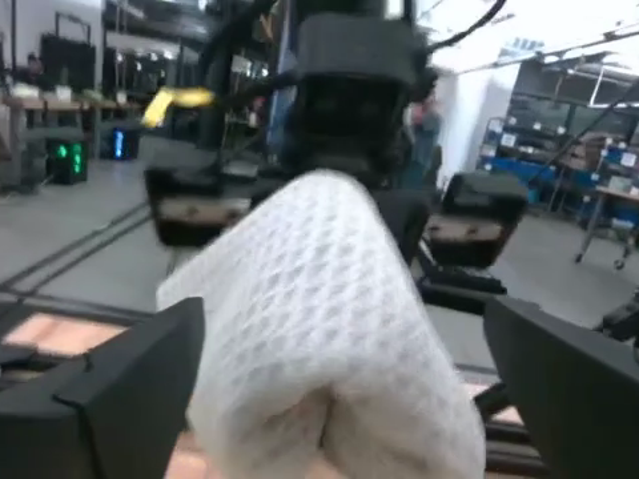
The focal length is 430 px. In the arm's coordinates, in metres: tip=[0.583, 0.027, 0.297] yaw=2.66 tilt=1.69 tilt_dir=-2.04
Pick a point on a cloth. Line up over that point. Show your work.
Cloth: at (329, 381)
Going straight down, the gripper lands at: (343, 338)
Gap right in the picture ≈ -0.001 m
Gap up in the picture ≈ -0.003 m
Picture right, in the arm's axes = (cos(yaw), sin(yaw)) = (cos(2.66), sin(2.66)) = (-0.886, 0.463)
Picture up, in the arm's axes = (-sin(yaw), cos(yaw)) = (-0.463, -0.886)
Move = gap right × picture right + gap up × picture up = -0.001 × (-0.886, 0.463) + (-0.003) × (-0.463, -0.886) = (0.002, 0.002) m
Target = tip + move = (0.583, 0.027) + (0.002, 0.002) = (0.585, 0.029) m
Length of the move = √(0.002² + 0.002²) = 0.003 m
Lined up to begin with (within 0.02 m)? 0.003 < 0.02, so yes
